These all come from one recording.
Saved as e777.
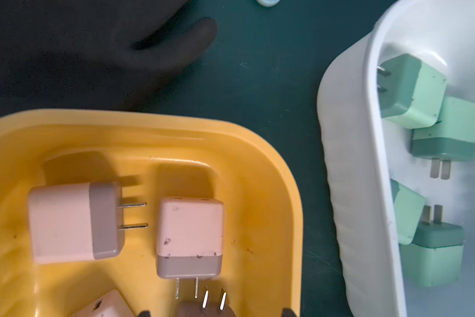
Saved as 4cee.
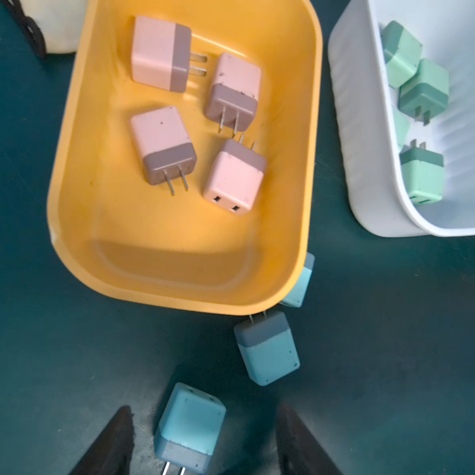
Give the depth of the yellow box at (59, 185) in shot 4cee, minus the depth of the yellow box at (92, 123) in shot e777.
3.2 cm
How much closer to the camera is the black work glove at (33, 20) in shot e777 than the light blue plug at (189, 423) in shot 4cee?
6.2 cm
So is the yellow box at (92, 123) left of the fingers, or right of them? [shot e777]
left
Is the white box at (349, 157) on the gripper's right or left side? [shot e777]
right
